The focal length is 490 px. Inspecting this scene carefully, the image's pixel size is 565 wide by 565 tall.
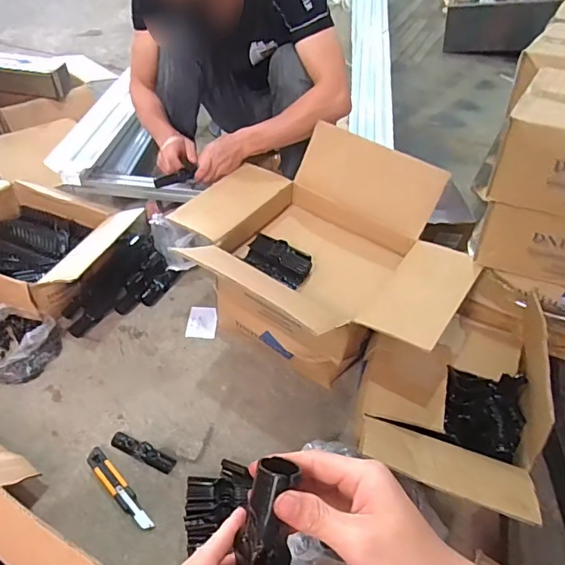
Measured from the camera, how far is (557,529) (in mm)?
813

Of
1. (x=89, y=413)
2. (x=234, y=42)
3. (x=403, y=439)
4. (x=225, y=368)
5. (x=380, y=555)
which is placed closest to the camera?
(x=380, y=555)

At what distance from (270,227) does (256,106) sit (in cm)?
47.1

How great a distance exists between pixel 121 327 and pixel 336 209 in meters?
0.551

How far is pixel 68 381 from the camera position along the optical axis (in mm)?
1000

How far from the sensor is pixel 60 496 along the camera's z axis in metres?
0.820

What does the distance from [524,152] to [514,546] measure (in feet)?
2.029

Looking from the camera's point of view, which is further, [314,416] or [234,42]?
[234,42]

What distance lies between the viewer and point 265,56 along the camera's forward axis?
1.168 m

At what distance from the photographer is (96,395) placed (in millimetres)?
981

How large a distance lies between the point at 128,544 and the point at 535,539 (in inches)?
27.25

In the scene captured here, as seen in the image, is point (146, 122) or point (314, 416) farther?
point (146, 122)

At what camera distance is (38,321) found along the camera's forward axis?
42.71 inches

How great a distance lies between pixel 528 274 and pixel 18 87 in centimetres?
161.1

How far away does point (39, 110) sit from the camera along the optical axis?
5.185 ft

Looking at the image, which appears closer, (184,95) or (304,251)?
(304,251)

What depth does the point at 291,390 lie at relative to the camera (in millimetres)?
1008

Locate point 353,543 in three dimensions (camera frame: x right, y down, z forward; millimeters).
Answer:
(45, 166, 295)

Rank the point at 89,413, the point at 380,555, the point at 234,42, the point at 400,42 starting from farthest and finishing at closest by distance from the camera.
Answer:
1. the point at 400,42
2. the point at 234,42
3. the point at 89,413
4. the point at 380,555

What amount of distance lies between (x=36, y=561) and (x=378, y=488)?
496mm

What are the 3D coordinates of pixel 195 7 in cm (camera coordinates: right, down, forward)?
(-18.8, -58.9, 109.8)

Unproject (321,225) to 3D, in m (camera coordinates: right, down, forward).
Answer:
(0.084, -0.121, 1.065)

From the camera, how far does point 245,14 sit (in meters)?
1.111
